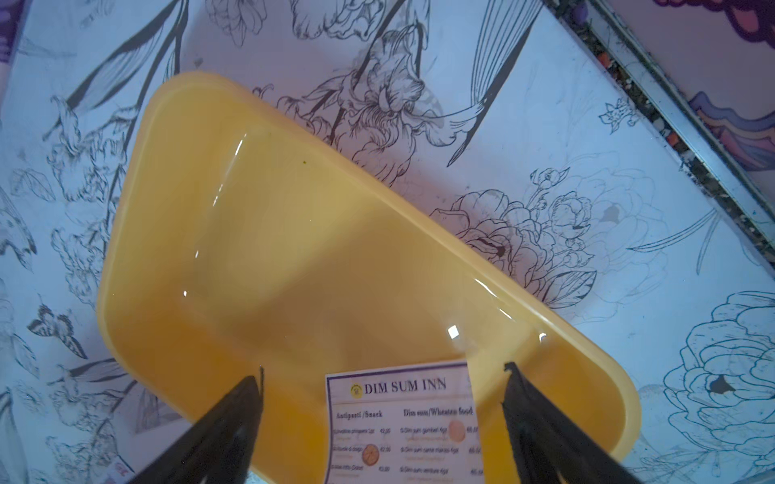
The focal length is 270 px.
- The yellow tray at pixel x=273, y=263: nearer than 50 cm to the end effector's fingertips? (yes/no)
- Yes
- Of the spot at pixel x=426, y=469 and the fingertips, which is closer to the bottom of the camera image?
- The spot at pixel x=426, y=469
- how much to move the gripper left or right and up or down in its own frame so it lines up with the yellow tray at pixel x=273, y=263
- Left 10.3 cm and down 4.7 cm
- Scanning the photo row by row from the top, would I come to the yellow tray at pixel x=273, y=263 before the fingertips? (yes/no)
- Yes
